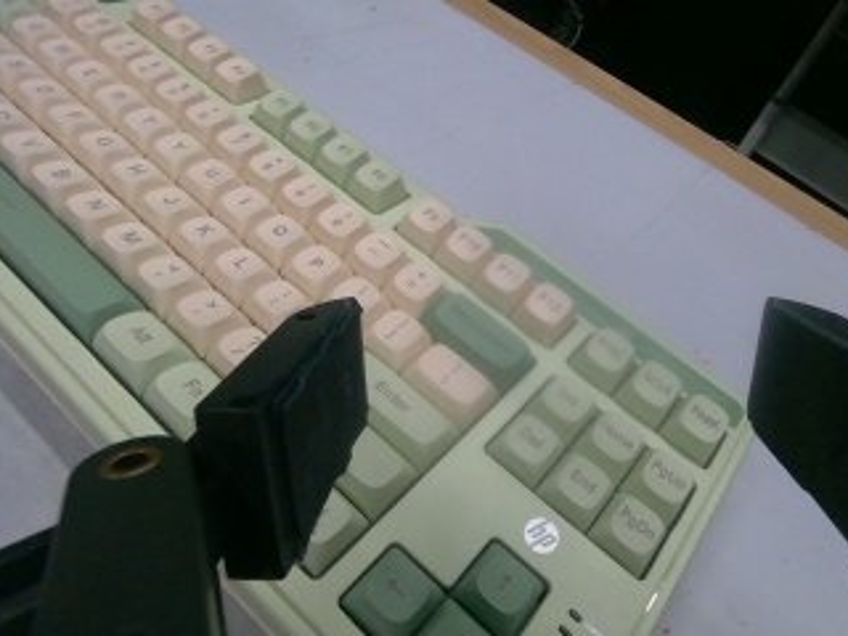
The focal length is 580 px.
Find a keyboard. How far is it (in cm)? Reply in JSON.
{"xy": [176, 205], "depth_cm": 19.5}
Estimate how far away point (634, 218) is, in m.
0.332
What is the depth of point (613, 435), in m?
0.178
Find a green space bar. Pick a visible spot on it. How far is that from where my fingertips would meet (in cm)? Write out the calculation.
Where the fingertips would meet: pixel (558, 351), depth: about 11.2 cm
Green space bar: pixel (33, 242), depth: about 17.1 cm
Ahead = object depth - fingertip depth = 17.1 - 11.2 = 5.9 cm
Right of the fingertips: about -15.3 cm
Down from the fingertips: about -2.9 cm
Total distance = sqrt(ahead^2 + right^2 + down^2) = sqrt(5.9^2 + (-15.3)^2 + (-2.9)^2) = 16.7 cm
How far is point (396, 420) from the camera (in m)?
0.165
